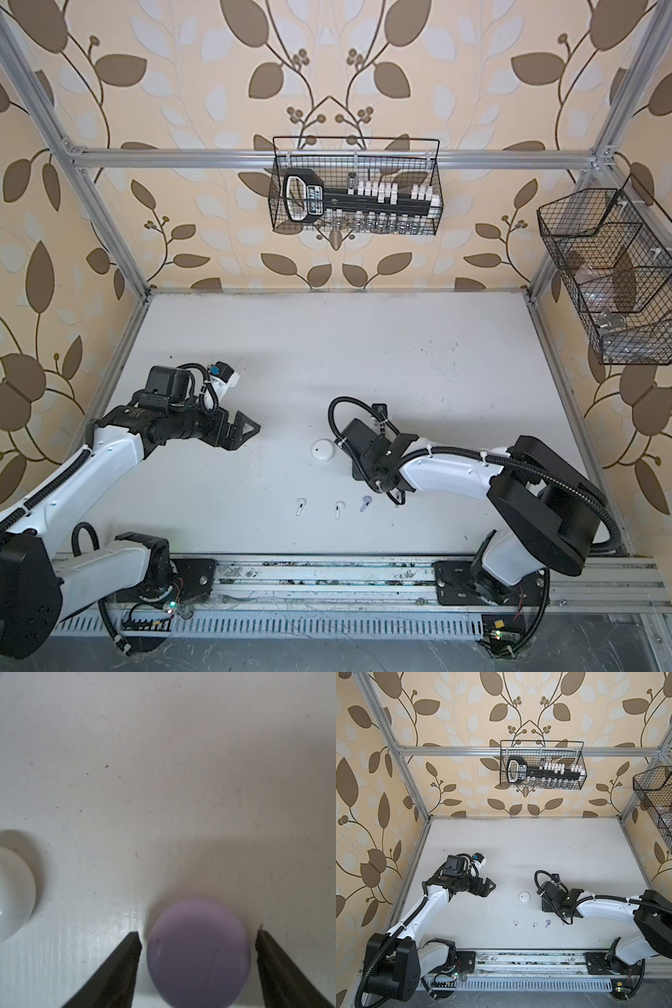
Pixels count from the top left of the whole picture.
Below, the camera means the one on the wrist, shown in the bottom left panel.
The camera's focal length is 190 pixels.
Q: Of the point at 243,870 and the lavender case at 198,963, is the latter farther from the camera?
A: no
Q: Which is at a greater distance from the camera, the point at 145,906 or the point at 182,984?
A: The point at 145,906, I'd say.
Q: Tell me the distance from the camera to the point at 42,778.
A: About 0.121 m.
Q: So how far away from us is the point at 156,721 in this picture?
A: About 0.111 m.
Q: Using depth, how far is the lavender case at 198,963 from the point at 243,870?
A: About 0.049 m.
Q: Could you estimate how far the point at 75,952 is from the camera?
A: I'd estimate 0.117 m.
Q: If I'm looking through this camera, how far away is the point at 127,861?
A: I'd estimate 0.113 m.
